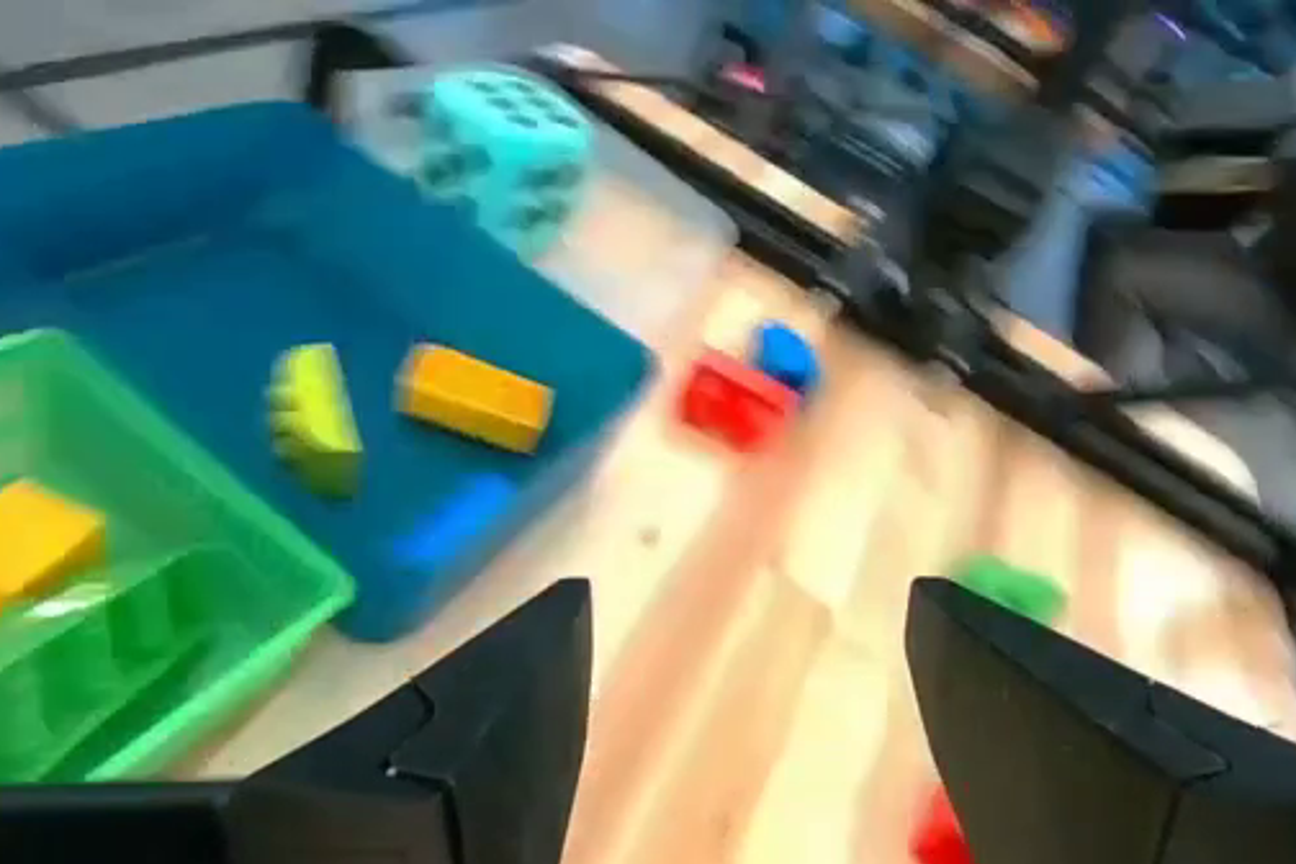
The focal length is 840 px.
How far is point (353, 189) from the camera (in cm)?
44.1
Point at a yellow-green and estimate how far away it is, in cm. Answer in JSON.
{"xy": [315, 415], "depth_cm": 34.4}
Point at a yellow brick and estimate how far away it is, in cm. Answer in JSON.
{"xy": [1, 551], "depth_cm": 25.9}
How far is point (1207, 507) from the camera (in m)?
0.645
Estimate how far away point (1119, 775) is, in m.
0.064
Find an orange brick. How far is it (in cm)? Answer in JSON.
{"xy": [471, 394], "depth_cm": 40.1}
